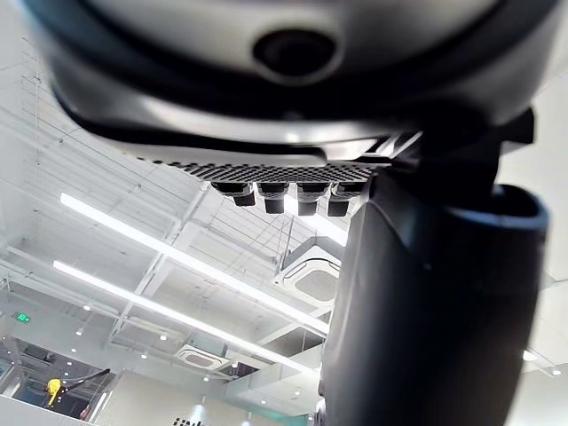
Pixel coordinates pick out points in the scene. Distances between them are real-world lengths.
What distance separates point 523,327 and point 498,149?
2.9 centimetres

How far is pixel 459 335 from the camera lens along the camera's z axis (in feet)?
0.139

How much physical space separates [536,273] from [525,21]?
35mm

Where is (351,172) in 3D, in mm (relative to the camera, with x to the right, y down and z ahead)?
(17, -17, 79)

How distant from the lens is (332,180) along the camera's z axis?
0.314ft

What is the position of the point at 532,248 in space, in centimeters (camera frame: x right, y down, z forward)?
(3.5, 0.3, 3.9)

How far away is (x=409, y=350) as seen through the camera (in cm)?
4.6

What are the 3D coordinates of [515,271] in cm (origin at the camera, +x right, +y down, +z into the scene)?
(3.3, 0.6, 4.0)

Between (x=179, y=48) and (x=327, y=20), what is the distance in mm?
22

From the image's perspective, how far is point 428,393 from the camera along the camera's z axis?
0.044 metres

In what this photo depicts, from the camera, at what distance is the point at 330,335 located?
0.066 meters

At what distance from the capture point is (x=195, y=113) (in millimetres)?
46

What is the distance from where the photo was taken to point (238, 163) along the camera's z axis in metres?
0.068

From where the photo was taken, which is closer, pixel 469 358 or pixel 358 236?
pixel 469 358

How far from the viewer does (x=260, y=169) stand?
0.255ft

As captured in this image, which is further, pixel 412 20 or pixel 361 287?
pixel 361 287

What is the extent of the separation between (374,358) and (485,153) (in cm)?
4.2

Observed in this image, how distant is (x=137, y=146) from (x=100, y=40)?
1.8 cm

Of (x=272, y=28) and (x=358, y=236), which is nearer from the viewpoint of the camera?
(x=272, y=28)

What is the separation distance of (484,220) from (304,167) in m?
0.045

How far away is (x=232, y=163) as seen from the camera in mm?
68
